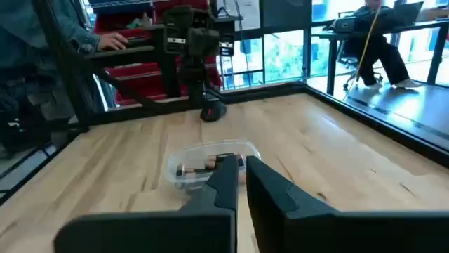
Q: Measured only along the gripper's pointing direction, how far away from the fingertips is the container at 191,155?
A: 31 centimeters
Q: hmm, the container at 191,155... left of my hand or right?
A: Left
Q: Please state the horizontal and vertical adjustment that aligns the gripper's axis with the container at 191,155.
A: Left: 8 centimeters, down: 16 centimeters
